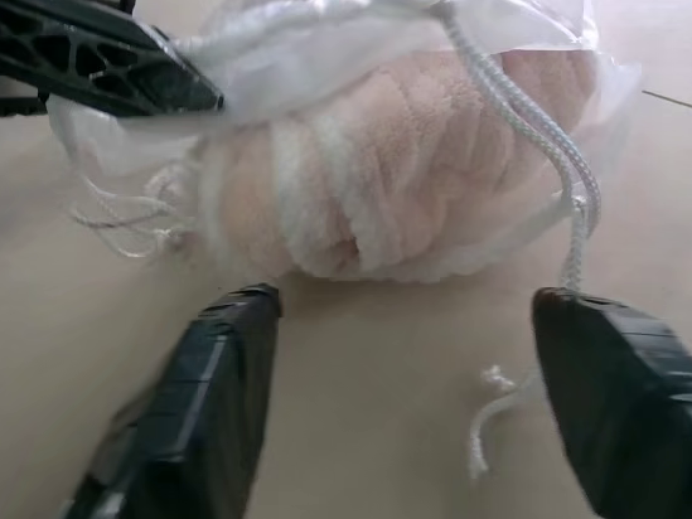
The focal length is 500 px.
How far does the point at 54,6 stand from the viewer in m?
0.13

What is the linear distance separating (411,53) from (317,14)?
2.4 centimetres

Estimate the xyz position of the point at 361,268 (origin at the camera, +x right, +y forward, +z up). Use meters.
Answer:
(0.004, 0.142, -0.003)

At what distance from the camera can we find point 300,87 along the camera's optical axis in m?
0.13

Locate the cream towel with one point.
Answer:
[383,170]

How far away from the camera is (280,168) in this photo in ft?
0.42

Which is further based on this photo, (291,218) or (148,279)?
(148,279)

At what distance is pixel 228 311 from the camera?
3.19 inches

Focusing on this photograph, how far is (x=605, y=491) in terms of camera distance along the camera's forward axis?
0.07 m

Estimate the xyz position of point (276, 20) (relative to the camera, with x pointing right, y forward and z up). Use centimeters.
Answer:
(-1.7, 12.2, 5.9)

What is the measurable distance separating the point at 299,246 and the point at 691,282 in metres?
0.12

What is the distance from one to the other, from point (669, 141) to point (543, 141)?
4.26 inches

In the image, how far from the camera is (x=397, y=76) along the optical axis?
120 mm

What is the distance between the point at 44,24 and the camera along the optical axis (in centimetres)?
12.9

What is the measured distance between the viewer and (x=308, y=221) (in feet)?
0.42

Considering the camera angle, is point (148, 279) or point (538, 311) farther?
point (148, 279)

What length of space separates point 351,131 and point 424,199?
25mm

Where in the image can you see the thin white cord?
(548,144)

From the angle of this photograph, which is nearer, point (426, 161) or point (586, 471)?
point (586, 471)
